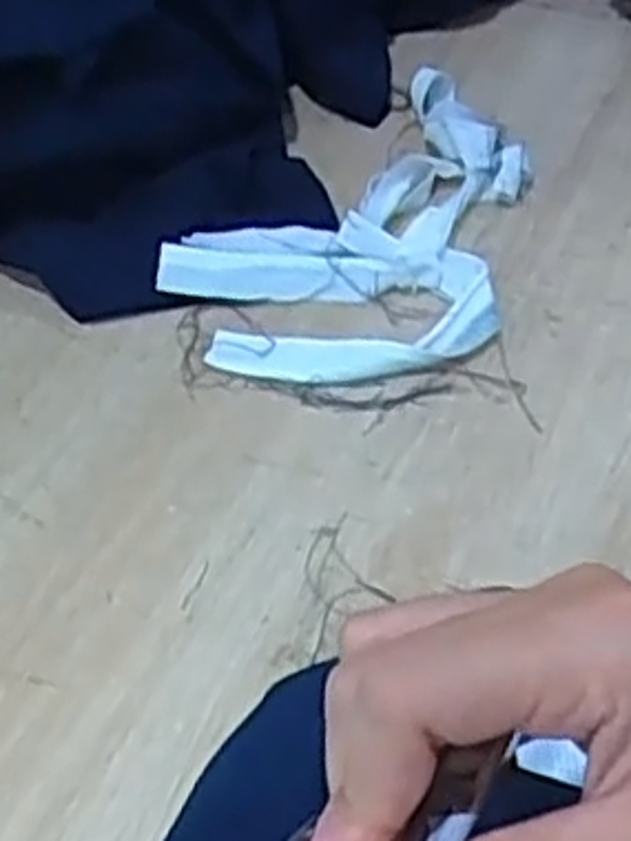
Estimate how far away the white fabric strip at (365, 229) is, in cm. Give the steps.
Edges: (208, 367), (526, 151)
Physical span ≈ 19.5 cm
Span in the image = √((526 - 208)² + (367 - 151)²) = 384 px
Focal length ≈ 1280 px
Distance = focal length · physical span / span in the image = 1280 · 19.5 / 384 = 65.0 cm
